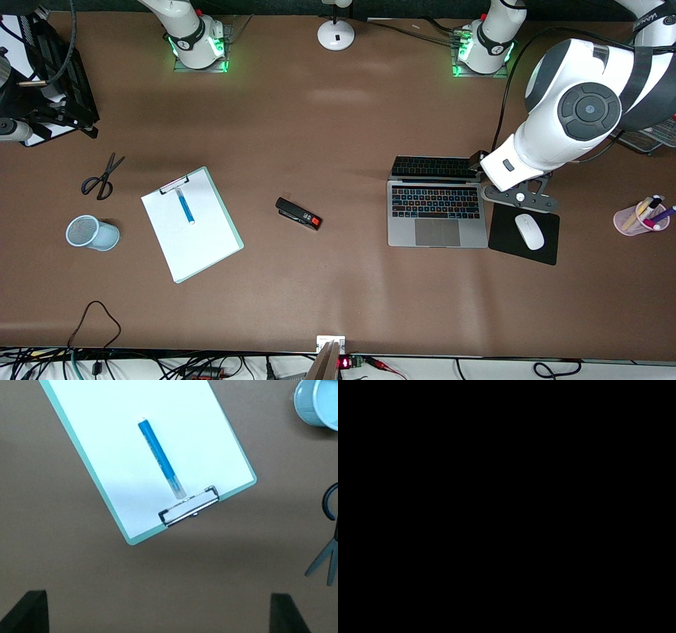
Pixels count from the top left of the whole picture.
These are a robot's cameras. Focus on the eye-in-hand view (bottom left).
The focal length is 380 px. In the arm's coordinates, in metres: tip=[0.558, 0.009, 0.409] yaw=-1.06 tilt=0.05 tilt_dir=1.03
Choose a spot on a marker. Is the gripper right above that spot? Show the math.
Marker: at (160, 457)
Where the gripper would land: (185, 485)
Gap right in the picture: about -0.035 m
Gap up in the picture: about 0.044 m
Picture right, in the arm's axes = (cos(yaw), sin(yaw)) = (cos(-1.06), sin(-1.06)) = (0.489, -0.872)
Picture up, in the arm's axes = (-sin(yaw), cos(yaw)) = (0.872, 0.489)
Move = gap right * picture right + gap up * picture up = -0.035 * (0.489, -0.872) + 0.044 * (0.872, 0.489) = (0.021, 0.052) m
Target = tip + move = (0.558, 0.009) + (0.021, 0.052) = (0.579, 0.061) m
Distance to move = sqrt(0.021^2 + 0.052^2) = 0.056 m
Lined up (within 0.02 m)? 0.056 >= 0.02, so no
